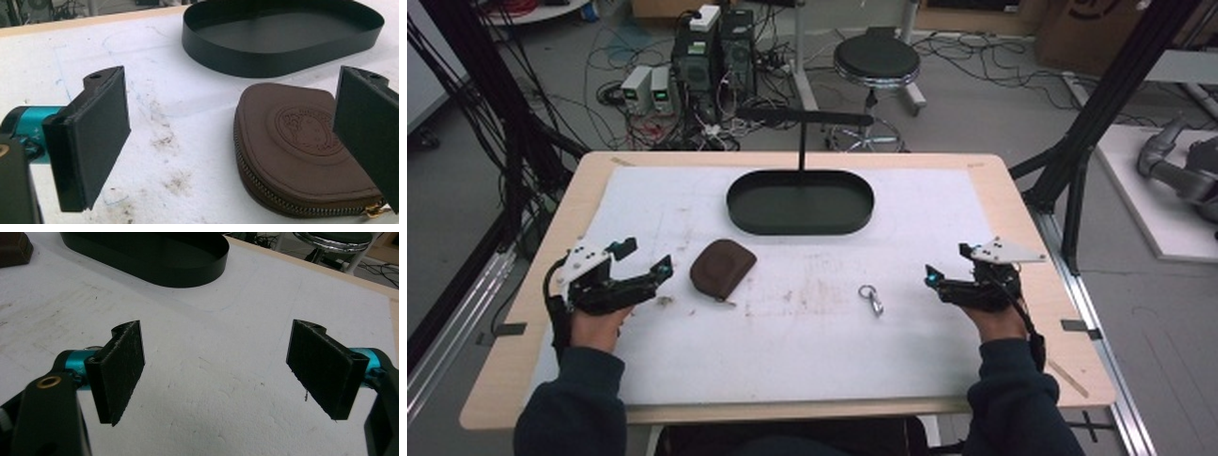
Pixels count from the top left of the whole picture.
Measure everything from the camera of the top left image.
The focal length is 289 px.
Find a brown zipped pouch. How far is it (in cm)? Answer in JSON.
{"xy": [296, 147], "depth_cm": 18.4}
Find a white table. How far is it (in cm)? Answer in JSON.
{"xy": [5, 73], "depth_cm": 27.1}
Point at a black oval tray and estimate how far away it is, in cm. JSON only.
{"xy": [282, 44], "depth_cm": 36.9}
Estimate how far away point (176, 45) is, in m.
0.342
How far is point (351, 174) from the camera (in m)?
0.173
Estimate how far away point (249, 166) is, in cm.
17.8
